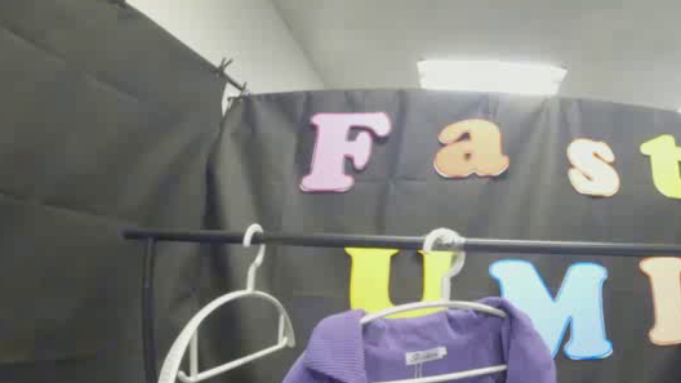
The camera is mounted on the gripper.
Guess how far the point at (x=197, y=227) is from the lens. (in feet) Return JSON.
Answer: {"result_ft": 4.3}
In terms of depth, which comes first from the camera: the point at (x=374, y=366) or the point at (x=370, y=117)? Return JSON.
Answer: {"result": "point at (x=374, y=366)"}
between the point at (x=325, y=34) and the point at (x=501, y=105) which is further from camera
Return JSON.
Answer: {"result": "point at (x=325, y=34)"}
Say the depth of the point at (x=458, y=293). (in feet) Return JSON.
Answer: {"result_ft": 3.7}
Estimate depth: the point at (x=204, y=352). (in feet) Return JSON.
Answer: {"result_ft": 3.8}
